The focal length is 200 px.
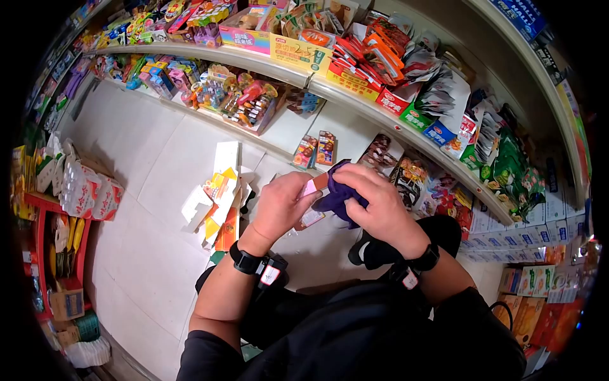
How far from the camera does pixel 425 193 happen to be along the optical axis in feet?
2.531

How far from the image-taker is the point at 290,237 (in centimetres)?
89.1

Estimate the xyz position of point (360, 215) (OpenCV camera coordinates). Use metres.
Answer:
(0.075, 0.031, 0.275)

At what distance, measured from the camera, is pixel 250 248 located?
1.011 ft

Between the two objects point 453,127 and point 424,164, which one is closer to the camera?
point 453,127

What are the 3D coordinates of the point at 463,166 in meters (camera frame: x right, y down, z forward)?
(0.435, -0.079, 0.417)

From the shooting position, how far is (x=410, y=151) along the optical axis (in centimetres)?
79.2

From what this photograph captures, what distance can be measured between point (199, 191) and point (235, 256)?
2.144 feet

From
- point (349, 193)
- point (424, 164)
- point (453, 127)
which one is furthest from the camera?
point (424, 164)

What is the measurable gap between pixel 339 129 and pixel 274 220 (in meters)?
0.648

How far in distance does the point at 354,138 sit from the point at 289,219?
2.049ft

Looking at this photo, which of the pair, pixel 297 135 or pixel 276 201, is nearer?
pixel 276 201

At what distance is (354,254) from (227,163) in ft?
2.417

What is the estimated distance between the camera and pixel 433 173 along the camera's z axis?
2.790ft

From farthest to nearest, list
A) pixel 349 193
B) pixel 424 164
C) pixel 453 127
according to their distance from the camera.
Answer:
pixel 424 164
pixel 453 127
pixel 349 193

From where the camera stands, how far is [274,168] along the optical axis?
959 mm

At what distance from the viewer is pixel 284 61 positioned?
0.416 m

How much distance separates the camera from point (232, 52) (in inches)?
16.49

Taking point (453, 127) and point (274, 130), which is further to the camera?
point (274, 130)

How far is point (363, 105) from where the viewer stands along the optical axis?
0.430 meters

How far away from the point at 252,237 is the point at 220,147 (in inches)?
28.49

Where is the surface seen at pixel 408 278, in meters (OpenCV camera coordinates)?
(0.160, 0.136, 0.263)

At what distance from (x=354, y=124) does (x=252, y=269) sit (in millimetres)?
768
